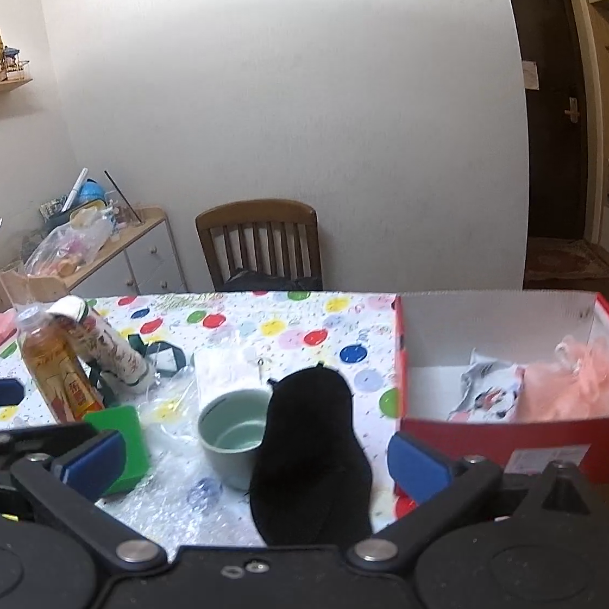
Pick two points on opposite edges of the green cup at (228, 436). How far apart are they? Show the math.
Actual span ≈ 8.9 cm
Endpoints: (220, 478), (238, 390)
Apparent span = sqrt((238 - 220)^2 + (478 - 390)^2) = 90 px
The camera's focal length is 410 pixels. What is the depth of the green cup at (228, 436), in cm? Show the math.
Distance = focal length * actual span / apparent span = 410 * 8.9 / 90 = 40.5 cm
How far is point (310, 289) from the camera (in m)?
1.231
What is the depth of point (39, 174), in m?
1.160
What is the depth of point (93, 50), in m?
1.068
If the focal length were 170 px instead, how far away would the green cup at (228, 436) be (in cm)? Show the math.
Distance = focal length * actual span / apparent span = 170 * 8.9 / 90 = 16.8 cm
